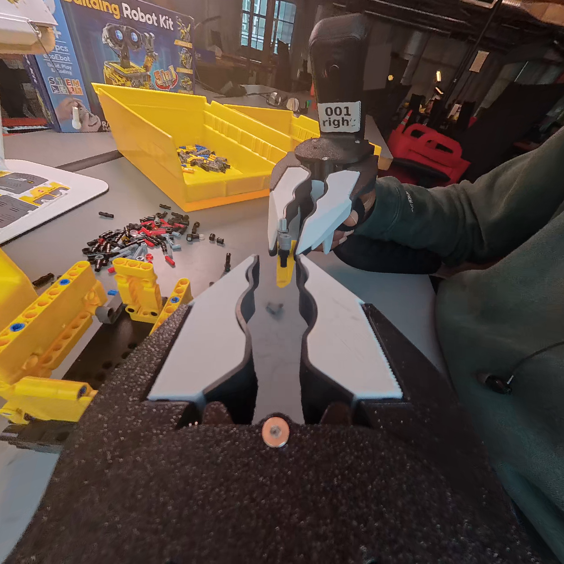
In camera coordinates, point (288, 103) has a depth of 36in.
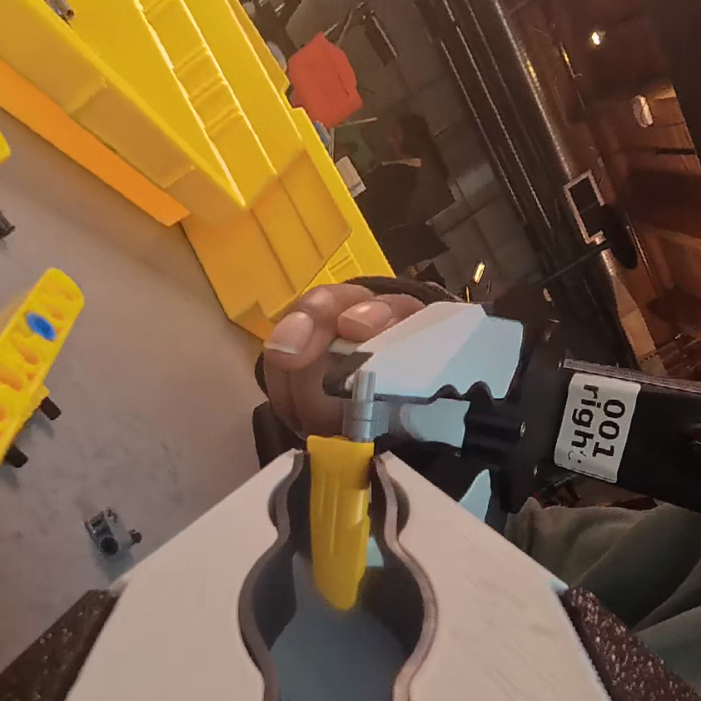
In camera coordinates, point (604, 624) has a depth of 3in.
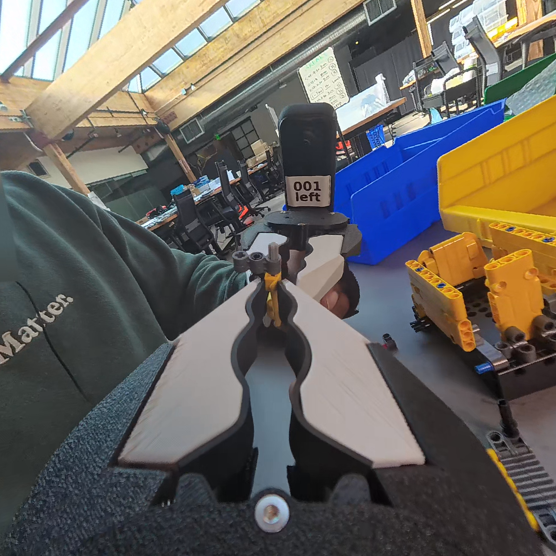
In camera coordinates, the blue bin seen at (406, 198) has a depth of 17in.
